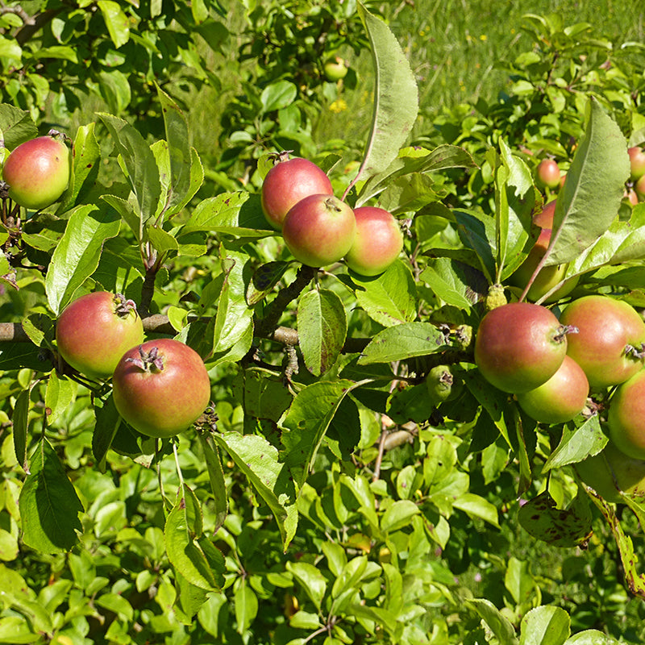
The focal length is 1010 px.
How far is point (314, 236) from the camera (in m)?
0.57
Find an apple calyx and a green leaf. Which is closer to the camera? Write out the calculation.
Apple calyx: at (147, 360), depth: about 52.9 cm
Green leaf: at (388, 97), depth: about 63.1 cm
Compare the depths: 52.9 < 63.1
Closer: apple calyx
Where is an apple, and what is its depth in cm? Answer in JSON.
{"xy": [161, 387], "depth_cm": 52.9}
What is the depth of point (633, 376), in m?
0.59
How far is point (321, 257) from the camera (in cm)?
58.4
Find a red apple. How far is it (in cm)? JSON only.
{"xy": [319, 230], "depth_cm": 57.2}
